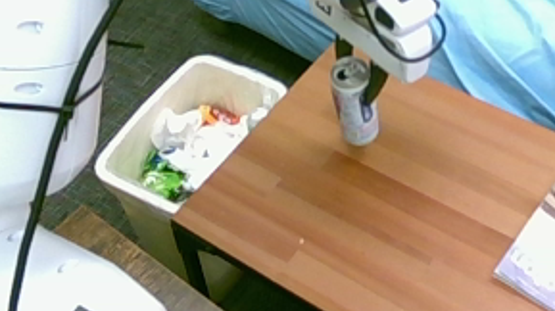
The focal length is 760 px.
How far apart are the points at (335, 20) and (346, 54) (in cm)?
5.6
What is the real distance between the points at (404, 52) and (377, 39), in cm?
5.4
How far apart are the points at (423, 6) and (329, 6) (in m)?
0.153
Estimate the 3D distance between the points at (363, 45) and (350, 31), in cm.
2.7
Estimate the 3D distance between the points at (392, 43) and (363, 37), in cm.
5.2
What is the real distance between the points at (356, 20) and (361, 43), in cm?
3.2
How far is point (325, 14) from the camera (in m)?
1.034
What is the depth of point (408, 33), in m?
0.917
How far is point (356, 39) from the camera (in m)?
1.001
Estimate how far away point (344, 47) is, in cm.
104.4
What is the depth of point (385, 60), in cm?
97.0
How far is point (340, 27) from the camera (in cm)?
101.8
